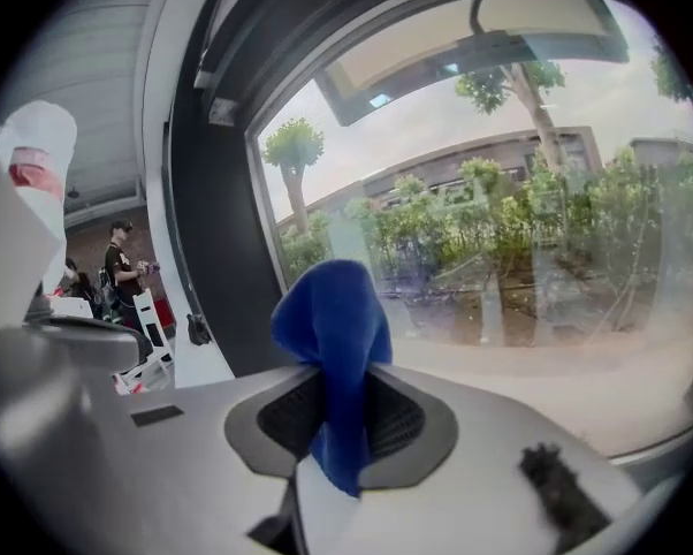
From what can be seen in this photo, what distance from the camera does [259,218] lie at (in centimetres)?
24.5

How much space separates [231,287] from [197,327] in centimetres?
111.2

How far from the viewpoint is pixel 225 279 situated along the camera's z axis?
0.754ft

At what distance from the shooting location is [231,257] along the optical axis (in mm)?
230

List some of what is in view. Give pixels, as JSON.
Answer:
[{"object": "tall window", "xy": [530, 266]}, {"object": "white chair", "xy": [147, 313]}, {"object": "person", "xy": [120, 261]}]

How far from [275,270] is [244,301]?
6.9cm

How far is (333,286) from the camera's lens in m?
0.101

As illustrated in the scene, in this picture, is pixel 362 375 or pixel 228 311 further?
pixel 228 311

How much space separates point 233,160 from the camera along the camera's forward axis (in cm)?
21.2

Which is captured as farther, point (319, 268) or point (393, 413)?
point (319, 268)

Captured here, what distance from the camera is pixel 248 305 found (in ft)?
0.814

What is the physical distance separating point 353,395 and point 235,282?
23.6cm

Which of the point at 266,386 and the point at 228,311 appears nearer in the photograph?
the point at 266,386

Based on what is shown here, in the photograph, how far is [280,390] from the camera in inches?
2.60

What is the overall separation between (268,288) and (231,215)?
123mm

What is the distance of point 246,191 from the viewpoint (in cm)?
23.0

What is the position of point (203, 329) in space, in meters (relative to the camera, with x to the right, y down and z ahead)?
(-0.952, 0.350, 0.941)

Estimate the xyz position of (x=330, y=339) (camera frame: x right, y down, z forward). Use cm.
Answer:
(-0.9, 3.4, 9.3)
